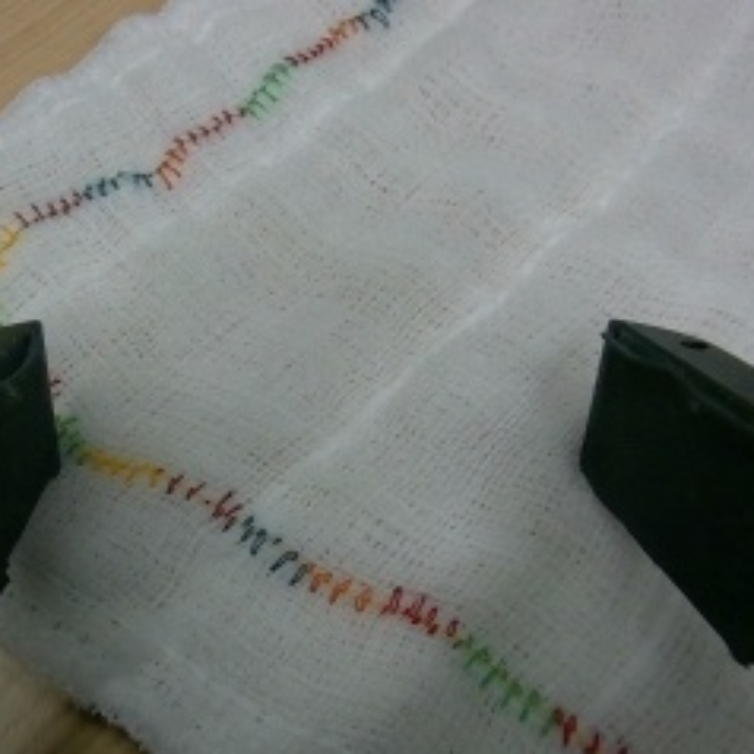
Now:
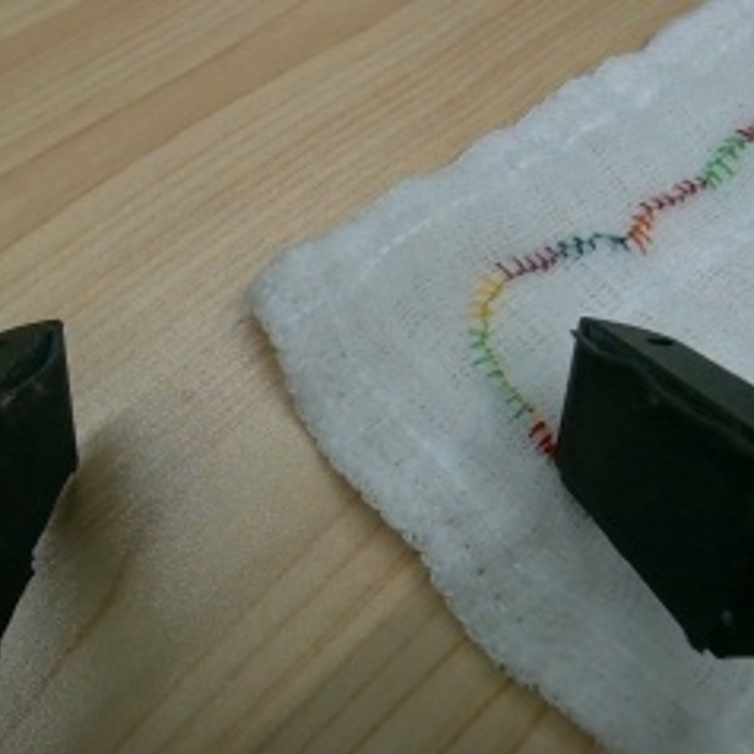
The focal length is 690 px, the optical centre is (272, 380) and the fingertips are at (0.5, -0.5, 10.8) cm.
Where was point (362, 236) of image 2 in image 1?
out of view
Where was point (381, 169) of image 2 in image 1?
out of view
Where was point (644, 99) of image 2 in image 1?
[199, 33]
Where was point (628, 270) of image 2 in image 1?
[146, 206]
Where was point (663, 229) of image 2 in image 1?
[193, 162]
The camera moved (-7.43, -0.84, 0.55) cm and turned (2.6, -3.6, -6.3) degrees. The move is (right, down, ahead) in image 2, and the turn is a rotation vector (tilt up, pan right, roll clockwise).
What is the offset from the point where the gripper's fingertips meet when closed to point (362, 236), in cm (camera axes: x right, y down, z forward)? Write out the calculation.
Match in image 1: out of view, so can't triangulate
Depth by eye ≈ 11.1 cm
Right of the camera = (x - centre x) · depth / focal length = (362 - 272) · 11.1 / 690 = 1.4 cm
Down from the camera = (y - centre y) · depth / focal length = (236 - 380) · 11.1 / 690 = -2.3 cm
From the fingertips = (right, down, depth) - fingertips = (1.4, -2.3, 11.1) - (0.5, -0.5, 10.8) = (0.9, -1.8, 0.3) cm
If I closed now, would that point be between the fingertips? maybe
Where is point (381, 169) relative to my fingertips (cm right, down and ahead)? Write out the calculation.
Match in image 1: out of view, so can't triangulate
Depth by eye ≈ 13.1 cm
Right of the camera = (x - centre x) · depth / focal length = (381 - 272) · 13.1 / 690 = 2.1 cm
Down from the camera = (y - centre y) · depth / focal length = (169 - 380) · 13.1 / 690 = -4.0 cm
From the fingertips = (right, down, depth) - fingertips = (2.1, -4.0, 13.1) - (0.5, -0.5, 10.8) = (1.6, -3.5, 2.3) cm
If I closed now, would that point be between the fingertips? no
